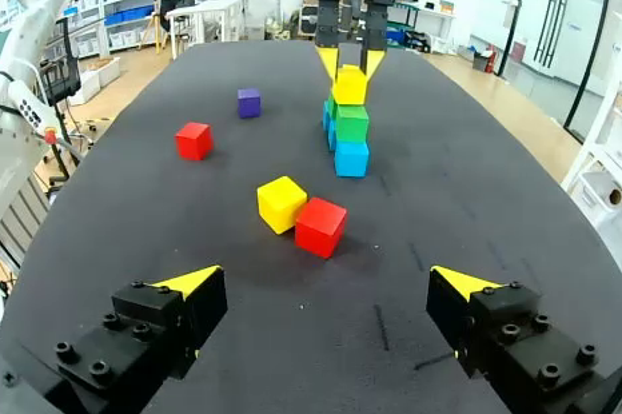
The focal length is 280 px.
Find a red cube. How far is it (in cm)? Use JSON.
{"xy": [321, 222], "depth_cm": 20.3}
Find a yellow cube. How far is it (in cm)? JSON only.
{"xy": [282, 198], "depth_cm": 21.6}
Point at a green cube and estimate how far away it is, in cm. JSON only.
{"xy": [353, 120], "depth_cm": 27.6}
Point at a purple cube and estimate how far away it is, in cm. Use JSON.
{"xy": [246, 95], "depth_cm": 35.8}
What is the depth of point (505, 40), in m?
3.675
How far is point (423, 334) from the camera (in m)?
0.168
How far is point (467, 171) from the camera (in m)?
0.331
